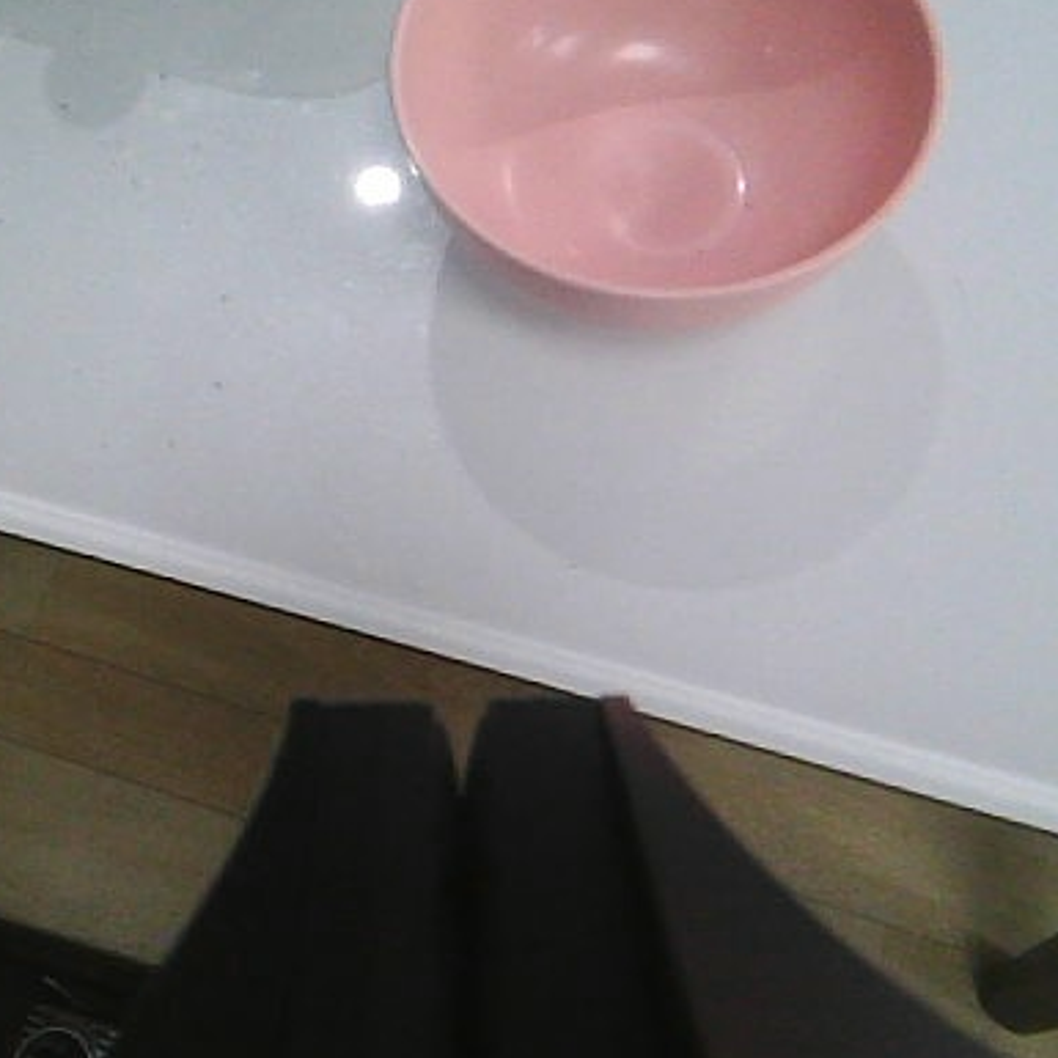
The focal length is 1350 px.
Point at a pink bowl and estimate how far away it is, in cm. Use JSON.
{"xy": [669, 64], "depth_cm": 38.7}
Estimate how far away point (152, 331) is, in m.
0.374
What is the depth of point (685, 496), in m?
0.347
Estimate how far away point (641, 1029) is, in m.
0.075
